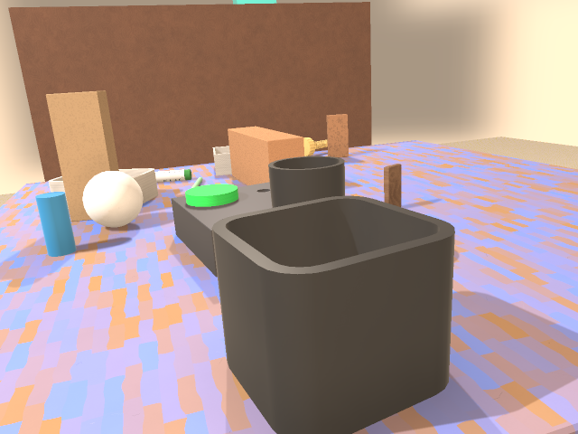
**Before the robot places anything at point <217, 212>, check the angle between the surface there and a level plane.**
About 0 deg.

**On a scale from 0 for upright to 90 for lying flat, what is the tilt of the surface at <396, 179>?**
About 0 deg.

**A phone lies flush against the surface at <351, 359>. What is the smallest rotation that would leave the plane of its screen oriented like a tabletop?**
About 90 deg.

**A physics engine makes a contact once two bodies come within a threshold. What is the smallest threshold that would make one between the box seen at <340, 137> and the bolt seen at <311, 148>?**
About 3.2 cm.

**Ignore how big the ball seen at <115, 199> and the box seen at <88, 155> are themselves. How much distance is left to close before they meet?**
About 0.6 cm.

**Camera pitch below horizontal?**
About 16 deg.

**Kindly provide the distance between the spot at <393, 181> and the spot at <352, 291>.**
About 37.1 cm.

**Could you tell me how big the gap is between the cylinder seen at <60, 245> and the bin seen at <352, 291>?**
About 26.9 cm.

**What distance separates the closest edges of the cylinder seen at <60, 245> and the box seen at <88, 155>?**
About 10.5 cm.

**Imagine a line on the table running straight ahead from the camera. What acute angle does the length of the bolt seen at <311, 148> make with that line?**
About 51 deg.

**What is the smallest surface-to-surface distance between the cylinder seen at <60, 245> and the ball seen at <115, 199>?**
About 4.1 cm.

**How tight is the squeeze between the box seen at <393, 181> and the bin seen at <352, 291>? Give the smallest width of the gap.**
About 25.0 cm.

